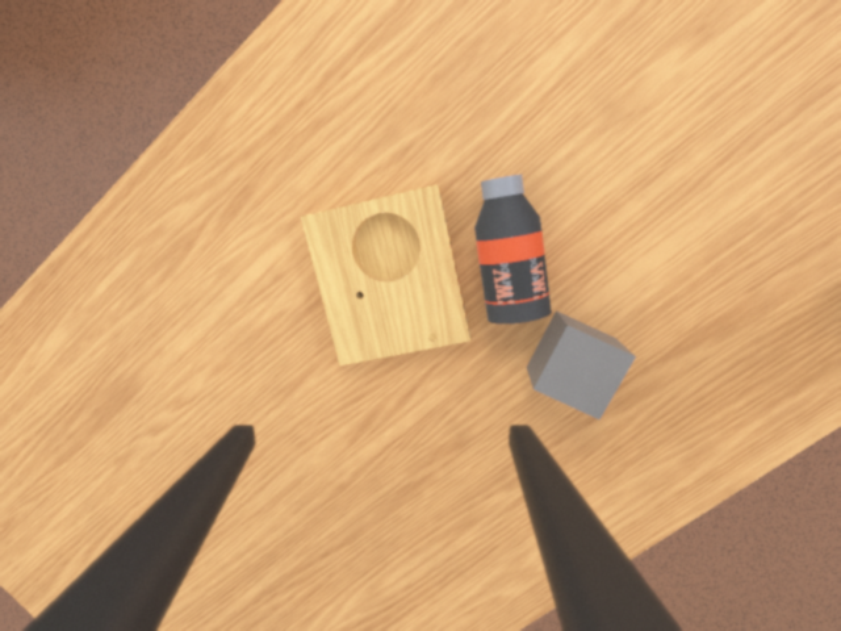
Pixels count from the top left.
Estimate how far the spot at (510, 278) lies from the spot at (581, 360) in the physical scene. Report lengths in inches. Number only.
3.1
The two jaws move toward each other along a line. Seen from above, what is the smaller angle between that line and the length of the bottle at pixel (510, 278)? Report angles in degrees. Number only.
81
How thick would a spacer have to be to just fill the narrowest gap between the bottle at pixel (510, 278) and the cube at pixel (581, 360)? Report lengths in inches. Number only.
0.3
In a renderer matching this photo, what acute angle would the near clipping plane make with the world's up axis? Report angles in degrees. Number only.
77
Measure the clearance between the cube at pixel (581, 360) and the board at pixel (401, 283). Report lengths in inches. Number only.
2.1
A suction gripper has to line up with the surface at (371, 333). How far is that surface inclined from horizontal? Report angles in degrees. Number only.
0
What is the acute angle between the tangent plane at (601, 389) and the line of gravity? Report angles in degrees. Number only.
90
